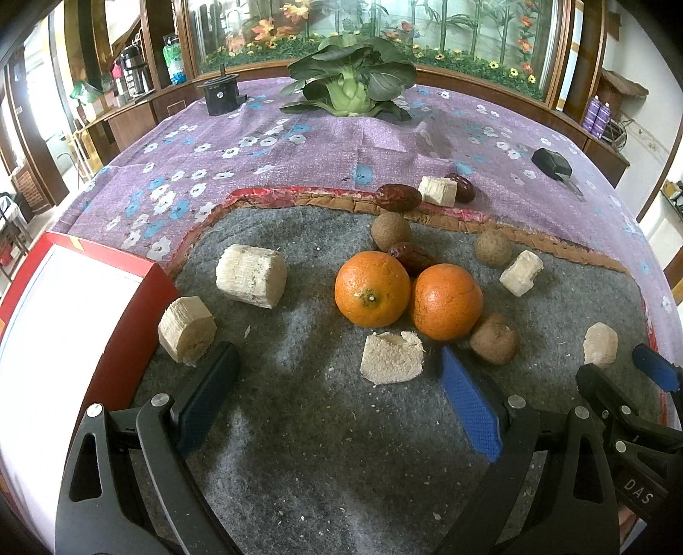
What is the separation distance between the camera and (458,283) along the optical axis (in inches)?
3.94

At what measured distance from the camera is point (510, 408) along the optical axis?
2.51 inches

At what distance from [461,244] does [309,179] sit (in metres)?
0.122

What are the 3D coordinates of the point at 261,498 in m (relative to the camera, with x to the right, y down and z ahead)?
(-0.030, 0.086, 0.073)

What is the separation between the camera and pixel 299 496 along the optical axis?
75 millimetres

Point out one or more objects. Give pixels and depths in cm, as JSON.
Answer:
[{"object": "purple flowered cloth", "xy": [299, 154], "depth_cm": 22.6}, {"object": "leafy green vegetable", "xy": [352, 86], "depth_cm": 24.4}, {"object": "grey felt mat", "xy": [320, 427], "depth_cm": 9.4}, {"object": "black cylinder", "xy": [222, 95], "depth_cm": 31.3}]

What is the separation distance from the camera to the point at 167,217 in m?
0.181

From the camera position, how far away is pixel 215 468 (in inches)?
3.10

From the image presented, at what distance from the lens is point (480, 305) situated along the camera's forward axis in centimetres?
10.2

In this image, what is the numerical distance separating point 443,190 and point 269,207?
11.6 cm

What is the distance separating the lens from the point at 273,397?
101 mm

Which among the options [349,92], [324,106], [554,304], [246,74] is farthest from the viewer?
[246,74]

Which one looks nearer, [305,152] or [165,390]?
[165,390]

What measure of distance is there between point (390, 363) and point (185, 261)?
0.132 meters

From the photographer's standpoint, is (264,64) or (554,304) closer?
(554,304)

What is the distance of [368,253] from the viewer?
0.369 feet

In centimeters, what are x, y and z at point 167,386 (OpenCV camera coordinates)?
(-8.2, 5.1, 9.9)

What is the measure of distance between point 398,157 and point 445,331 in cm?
15.4
